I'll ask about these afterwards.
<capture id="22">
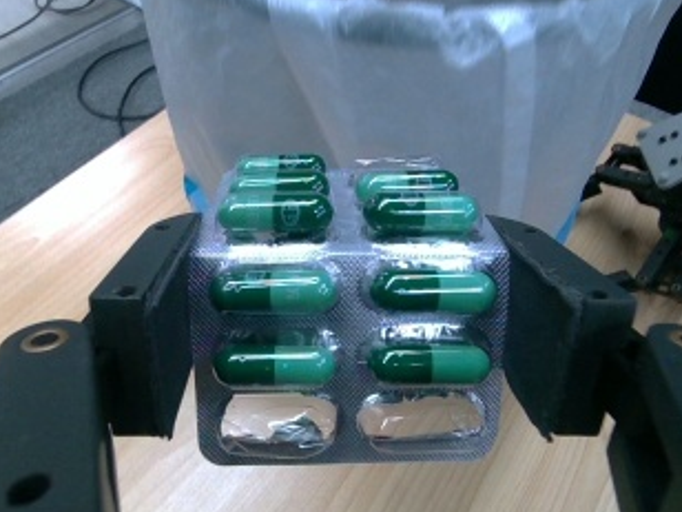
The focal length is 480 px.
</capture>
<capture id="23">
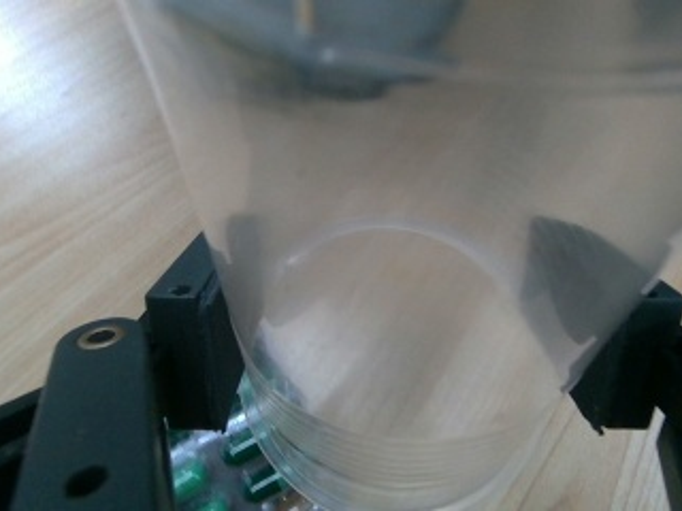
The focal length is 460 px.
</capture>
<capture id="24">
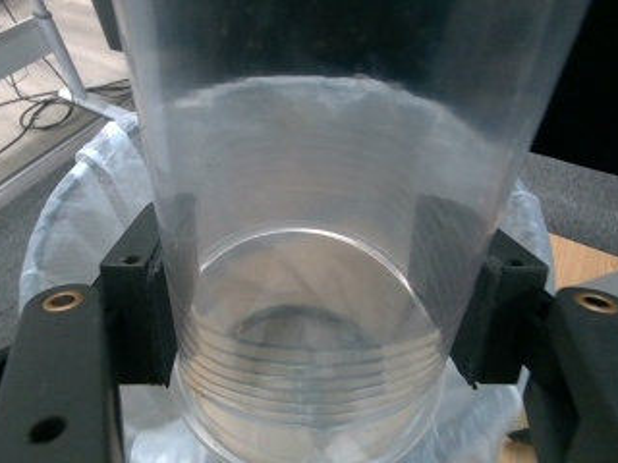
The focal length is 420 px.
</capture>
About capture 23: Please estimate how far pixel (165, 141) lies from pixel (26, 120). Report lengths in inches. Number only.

3

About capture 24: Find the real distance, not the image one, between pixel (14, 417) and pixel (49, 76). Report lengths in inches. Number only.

94

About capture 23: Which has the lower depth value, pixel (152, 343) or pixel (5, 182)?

pixel (152, 343)

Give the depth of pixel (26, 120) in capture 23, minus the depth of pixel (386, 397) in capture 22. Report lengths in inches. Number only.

6

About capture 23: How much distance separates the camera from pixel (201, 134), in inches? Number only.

8

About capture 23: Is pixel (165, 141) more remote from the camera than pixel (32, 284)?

yes

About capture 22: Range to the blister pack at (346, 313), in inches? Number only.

3

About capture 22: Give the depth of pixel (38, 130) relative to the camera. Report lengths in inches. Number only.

53

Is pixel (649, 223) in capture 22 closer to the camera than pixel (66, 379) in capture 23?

no

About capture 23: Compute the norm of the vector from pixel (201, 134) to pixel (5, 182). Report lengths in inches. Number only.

4

